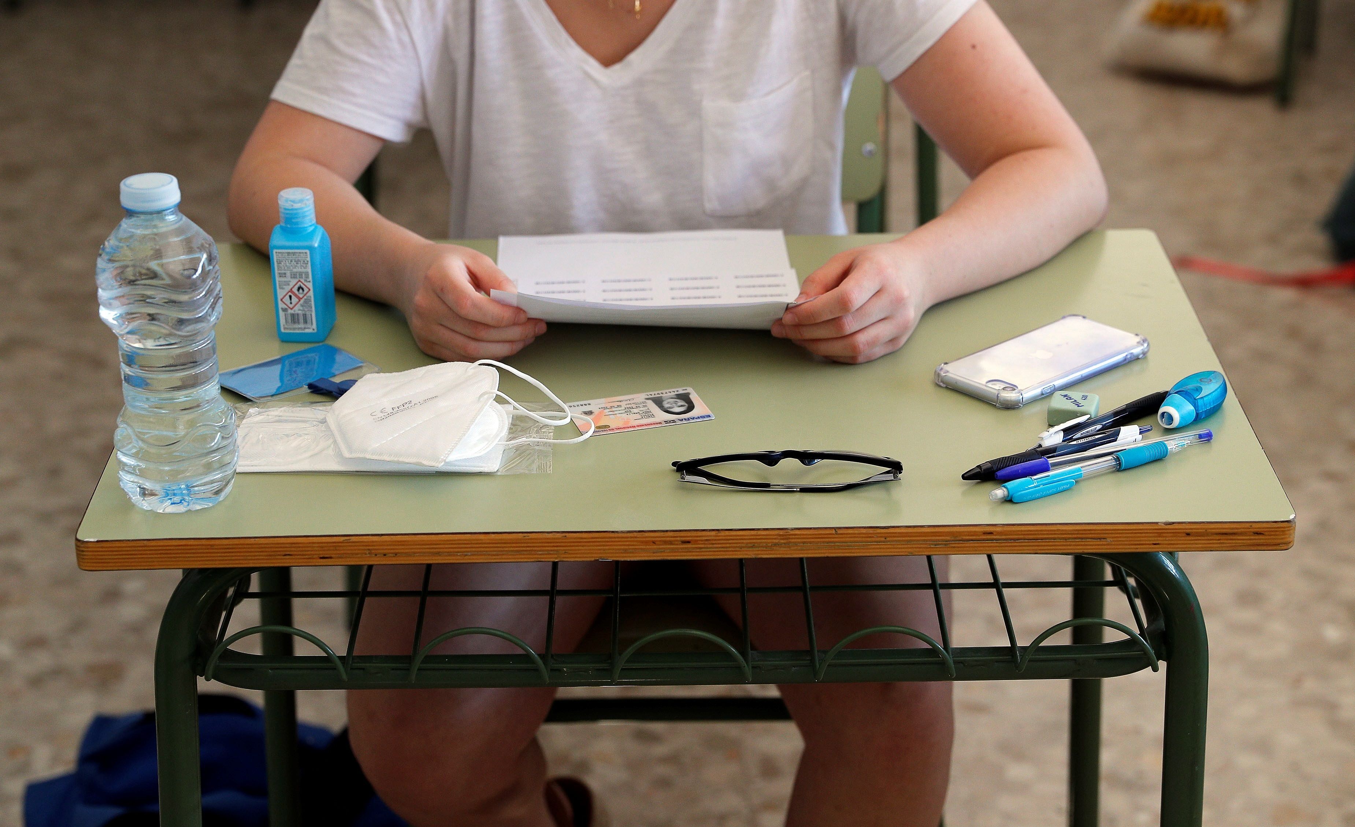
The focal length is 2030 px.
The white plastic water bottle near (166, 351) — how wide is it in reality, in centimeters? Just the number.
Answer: 5.4
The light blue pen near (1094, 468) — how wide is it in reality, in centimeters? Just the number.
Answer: 1.0
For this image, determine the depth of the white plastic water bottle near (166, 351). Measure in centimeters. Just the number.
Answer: 117.9
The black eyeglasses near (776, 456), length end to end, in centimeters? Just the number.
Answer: 13.3
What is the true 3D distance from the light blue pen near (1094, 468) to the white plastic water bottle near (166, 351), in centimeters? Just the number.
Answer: 54.7
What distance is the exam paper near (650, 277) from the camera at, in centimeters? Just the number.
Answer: 144.8
